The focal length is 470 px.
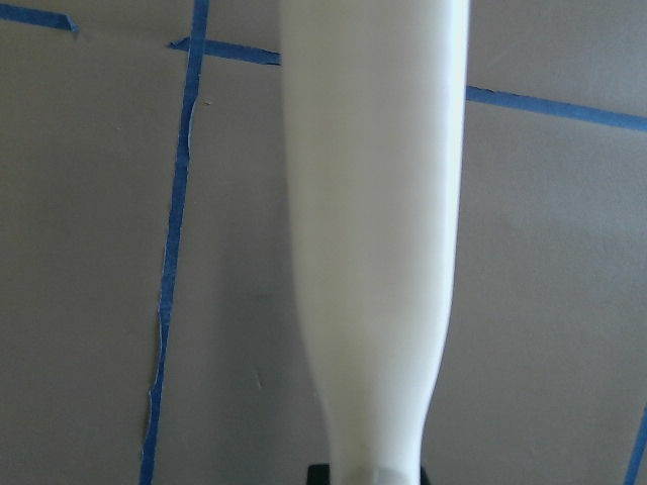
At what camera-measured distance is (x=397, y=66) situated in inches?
4.88

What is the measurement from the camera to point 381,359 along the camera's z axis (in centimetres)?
12.5

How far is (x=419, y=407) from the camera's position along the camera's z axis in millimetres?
130

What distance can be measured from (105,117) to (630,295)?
424 millimetres

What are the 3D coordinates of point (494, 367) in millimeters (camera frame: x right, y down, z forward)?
(138, 102, 379)

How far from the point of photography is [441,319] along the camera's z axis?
135mm

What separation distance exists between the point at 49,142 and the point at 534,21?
35.6 cm

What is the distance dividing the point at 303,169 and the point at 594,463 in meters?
0.413

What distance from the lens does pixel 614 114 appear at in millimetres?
350

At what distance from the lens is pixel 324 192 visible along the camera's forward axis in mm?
130

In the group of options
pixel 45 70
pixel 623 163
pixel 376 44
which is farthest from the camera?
pixel 623 163

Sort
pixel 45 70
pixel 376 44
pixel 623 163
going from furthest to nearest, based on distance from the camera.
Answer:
pixel 623 163 → pixel 45 70 → pixel 376 44

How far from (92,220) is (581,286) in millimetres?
378

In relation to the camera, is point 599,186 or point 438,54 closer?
point 438,54

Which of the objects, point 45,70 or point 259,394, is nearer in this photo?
point 45,70

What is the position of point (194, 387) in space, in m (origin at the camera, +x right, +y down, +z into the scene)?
(-0.102, 0.115, 0.366)

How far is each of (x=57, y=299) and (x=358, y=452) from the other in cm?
30.5

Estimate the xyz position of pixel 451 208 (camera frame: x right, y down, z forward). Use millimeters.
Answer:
(37, -9, 136)

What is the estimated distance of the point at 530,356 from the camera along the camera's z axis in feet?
1.243

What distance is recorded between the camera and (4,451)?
0.365 m

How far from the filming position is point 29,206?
0.336 metres

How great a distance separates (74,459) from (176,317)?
14.4 cm
